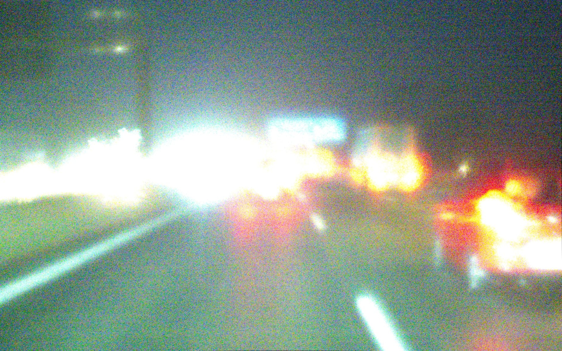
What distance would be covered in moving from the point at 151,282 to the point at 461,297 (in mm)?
3832

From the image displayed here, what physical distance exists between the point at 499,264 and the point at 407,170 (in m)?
53.5

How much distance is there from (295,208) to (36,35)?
13517 millimetres

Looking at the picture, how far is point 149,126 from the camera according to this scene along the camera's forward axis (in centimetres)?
3933

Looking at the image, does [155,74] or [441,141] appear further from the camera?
[441,141]

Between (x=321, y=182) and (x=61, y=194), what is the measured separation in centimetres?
1647

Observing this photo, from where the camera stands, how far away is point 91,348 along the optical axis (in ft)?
26.7

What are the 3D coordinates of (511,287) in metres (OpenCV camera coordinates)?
(2.21, 1.10, 9.56)

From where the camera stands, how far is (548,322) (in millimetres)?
9490

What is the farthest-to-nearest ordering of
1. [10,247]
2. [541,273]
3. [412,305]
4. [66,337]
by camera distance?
1. [10,247]
2. [412,305]
3. [541,273]
4. [66,337]

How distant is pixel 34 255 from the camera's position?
15684 millimetres

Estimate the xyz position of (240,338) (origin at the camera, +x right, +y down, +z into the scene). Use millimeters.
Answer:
(-331, 1418, 8603)

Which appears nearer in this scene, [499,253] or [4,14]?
[499,253]

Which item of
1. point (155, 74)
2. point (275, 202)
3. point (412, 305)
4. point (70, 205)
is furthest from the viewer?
point (155, 74)

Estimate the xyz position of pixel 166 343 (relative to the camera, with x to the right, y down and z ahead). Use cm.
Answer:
(-94, 142, 839)

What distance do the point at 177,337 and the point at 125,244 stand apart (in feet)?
31.4

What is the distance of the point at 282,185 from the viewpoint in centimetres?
3406

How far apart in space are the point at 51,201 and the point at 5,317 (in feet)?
26.5

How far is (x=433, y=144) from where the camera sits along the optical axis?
63137 mm

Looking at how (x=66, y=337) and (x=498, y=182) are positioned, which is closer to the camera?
(x=66, y=337)

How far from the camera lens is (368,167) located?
63221mm

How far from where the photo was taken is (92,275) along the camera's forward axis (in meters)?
13.6

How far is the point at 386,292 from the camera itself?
37.5ft
